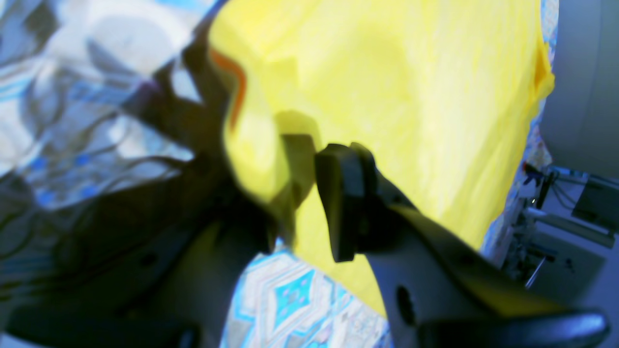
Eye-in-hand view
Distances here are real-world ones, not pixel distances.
How much is the distance from pixel (541, 148) to pixel (80, 156)? 1034 millimetres
How much distance separates the camera from pixel (541, 148)? 783 millimetres
Which sits further from the lens, pixel (594, 103) or pixel (11, 268)? Pixel (594, 103)
Which is more close to camera, pixel (139, 41) or pixel (246, 230)? Pixel (139, 41)
What distance is pixel (80, 156) from the camera at? 67 millimetres
